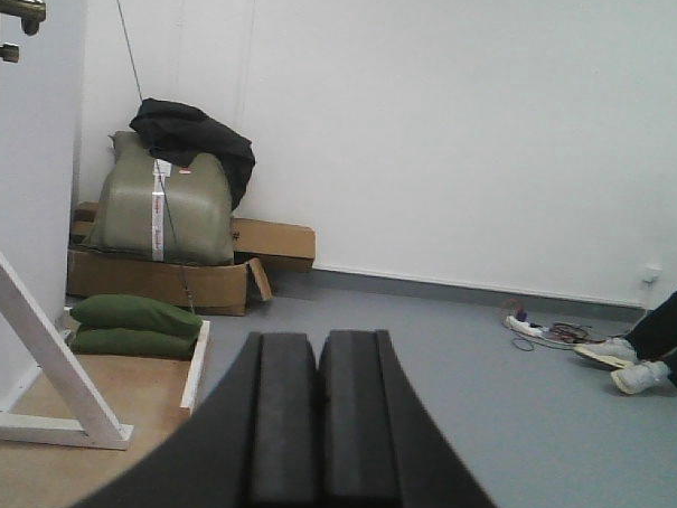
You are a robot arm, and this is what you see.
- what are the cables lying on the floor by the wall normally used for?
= They're normally used to carry electrical power or signals to equipment.
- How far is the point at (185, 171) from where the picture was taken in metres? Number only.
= 2.49
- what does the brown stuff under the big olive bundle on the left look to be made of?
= It looks like cardboard.
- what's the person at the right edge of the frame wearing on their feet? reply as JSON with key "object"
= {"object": "sneakers"}
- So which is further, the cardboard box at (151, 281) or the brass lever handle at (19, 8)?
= cardboard box
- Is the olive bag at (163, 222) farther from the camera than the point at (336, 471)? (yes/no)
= yes
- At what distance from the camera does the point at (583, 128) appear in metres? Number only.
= 3.07
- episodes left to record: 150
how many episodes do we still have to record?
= There are 150 episodes left to record.
